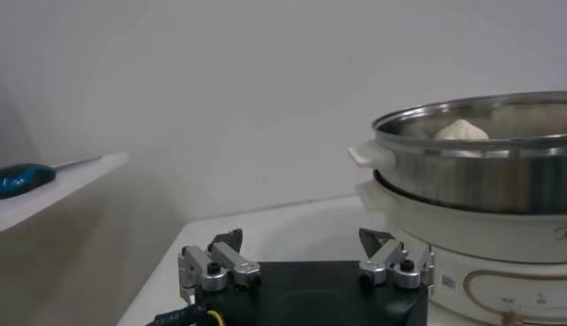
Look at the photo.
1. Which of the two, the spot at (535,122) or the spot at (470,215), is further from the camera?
the spot at (535,122)
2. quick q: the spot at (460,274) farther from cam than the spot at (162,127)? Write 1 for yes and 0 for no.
0
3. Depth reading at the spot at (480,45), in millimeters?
634 mm
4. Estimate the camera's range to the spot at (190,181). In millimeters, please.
705 mm
